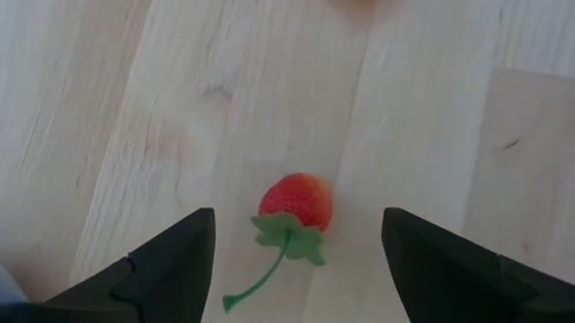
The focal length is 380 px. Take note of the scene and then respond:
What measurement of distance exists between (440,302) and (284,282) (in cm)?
6.8

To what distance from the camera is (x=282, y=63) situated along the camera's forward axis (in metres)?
0.149

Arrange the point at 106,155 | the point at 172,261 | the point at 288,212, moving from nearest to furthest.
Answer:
the point at 172,261 < the point at 288,212 < the point at 106,155

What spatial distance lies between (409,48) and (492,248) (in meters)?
0.078

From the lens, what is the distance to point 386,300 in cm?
13.3

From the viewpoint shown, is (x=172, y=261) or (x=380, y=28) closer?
(x=172, y=261)

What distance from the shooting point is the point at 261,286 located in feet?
0.451

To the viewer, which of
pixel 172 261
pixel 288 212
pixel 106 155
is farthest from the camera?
pixel 106 155

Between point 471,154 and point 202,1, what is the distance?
0.121 meters

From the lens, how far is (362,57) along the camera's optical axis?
14.6 cm

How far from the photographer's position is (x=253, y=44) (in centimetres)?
15.1

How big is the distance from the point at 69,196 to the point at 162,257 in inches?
3.99

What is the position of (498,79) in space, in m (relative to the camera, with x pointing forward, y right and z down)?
(0.140, 0.076, -0.030)

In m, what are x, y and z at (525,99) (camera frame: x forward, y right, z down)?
(0.138, 0.085, -0.022)

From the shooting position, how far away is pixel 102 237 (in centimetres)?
14.6

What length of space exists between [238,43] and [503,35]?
0.327 ft

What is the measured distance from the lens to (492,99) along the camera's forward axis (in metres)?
0.139

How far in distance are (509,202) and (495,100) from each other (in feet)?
0.119

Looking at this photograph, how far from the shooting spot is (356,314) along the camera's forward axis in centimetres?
13.3

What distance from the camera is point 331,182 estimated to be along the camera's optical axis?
0.461 ft

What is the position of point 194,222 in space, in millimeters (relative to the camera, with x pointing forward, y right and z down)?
(93, -23, 15)

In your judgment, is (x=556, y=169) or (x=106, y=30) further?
(x=106, y=30)

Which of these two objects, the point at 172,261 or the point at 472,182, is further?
the point at 472,182
